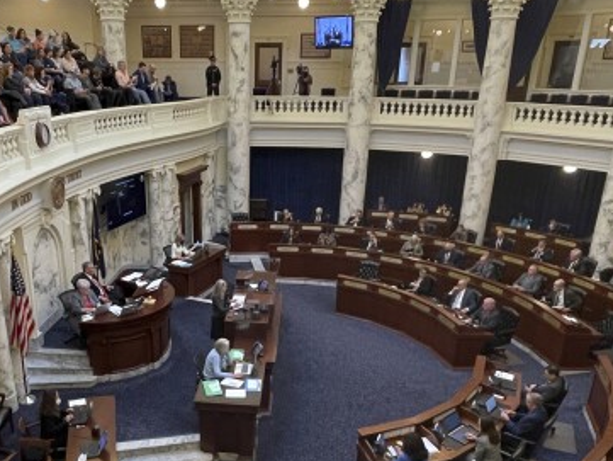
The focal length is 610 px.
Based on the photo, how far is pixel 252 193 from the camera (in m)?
19.6

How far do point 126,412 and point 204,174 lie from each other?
981 centimetres

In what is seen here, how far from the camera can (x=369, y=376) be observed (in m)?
10.9

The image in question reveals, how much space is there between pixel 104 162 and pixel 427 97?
10.7m

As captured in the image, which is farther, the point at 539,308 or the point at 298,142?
the point at 298,142

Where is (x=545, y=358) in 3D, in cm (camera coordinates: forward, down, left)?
(1190, 246, -441)

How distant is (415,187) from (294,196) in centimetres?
365

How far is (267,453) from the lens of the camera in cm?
850

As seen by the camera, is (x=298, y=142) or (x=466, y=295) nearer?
(x=466, y=295)

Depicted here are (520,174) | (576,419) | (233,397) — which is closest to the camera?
(233,397)

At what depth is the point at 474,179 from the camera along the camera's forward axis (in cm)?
1655

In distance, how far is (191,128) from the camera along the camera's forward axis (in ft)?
51.6

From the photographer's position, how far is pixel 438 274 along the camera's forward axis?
1401 cm

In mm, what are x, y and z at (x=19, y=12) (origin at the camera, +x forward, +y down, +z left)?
(17219, -5963, 8068)

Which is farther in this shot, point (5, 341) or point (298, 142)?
point (298, 142)

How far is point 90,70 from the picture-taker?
13772 millimetres

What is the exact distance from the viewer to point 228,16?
17.3 meters

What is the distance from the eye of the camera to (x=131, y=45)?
19.8 m

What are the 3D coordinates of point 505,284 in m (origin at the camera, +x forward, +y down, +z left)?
(13.87, 1.27, -4.21)

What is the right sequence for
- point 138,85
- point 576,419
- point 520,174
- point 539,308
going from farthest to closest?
point 520,174 > point 138,85 > point 539,308 > point 576,419

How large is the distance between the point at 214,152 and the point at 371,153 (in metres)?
4.73

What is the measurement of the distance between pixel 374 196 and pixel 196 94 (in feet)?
22.1

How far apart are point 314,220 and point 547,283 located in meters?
7.65
